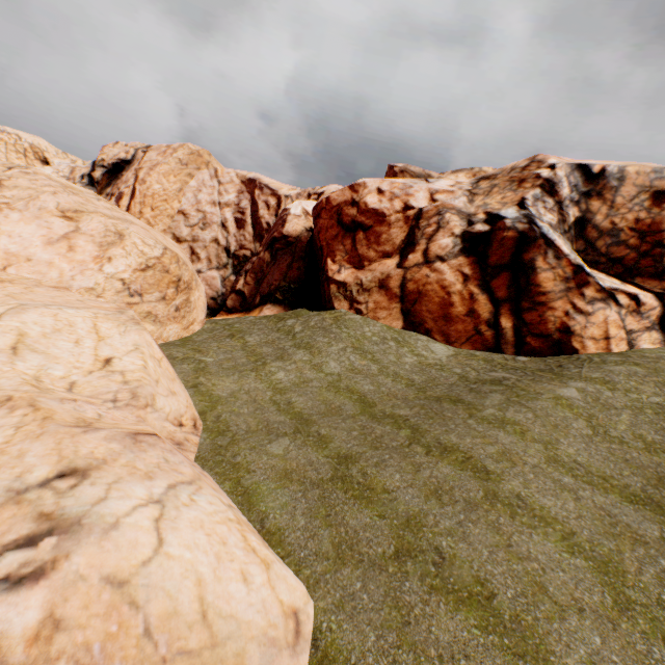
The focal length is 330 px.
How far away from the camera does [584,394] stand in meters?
14.4

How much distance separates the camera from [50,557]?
468 centimetres

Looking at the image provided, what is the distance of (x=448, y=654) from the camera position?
223 inches

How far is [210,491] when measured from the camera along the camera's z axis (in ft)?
24.6

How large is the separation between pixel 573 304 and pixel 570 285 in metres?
1.18

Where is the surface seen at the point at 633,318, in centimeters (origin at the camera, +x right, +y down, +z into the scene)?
(1760, -82, 1945)

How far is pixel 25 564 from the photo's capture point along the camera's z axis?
452 centimetres

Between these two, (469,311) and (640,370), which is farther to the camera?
(469,311)

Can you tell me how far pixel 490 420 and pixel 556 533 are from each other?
5.07 meters

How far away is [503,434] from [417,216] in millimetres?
17585

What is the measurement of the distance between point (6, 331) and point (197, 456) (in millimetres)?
6897

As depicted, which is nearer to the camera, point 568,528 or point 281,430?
point 568,528

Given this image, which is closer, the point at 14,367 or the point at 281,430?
the point at 14,367

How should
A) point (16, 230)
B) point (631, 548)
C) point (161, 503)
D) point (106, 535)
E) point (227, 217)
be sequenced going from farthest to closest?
point (227, 217)
point (16, 230)
point (631, 548)
point (161, 503)
point (106, 535)

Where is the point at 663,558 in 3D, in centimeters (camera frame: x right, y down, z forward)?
(752, 513, 755)

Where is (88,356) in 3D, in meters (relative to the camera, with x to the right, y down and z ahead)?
(-7.88, 0.79, 10.75)

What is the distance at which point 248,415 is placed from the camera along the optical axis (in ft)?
45.7

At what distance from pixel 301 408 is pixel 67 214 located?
18.7 metres

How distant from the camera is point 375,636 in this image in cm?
596

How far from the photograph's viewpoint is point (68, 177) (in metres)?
64.2

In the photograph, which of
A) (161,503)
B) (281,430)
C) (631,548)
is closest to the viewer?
(161,503)

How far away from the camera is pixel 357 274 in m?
25.8

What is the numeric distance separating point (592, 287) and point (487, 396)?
1093 cm
